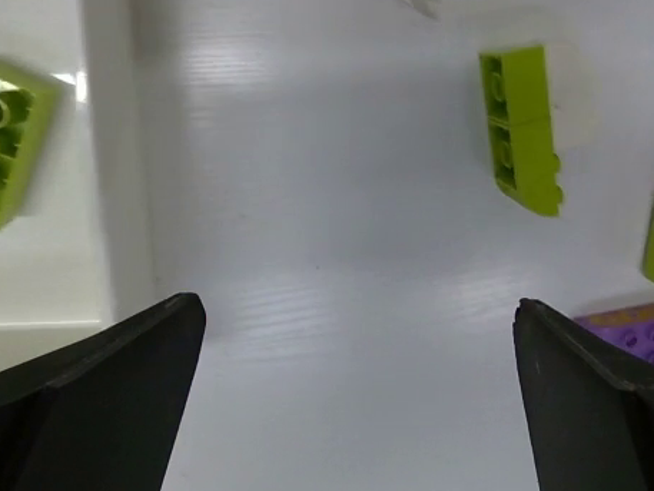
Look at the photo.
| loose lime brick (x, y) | (524, 128) |
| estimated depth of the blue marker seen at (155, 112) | Not visible. |
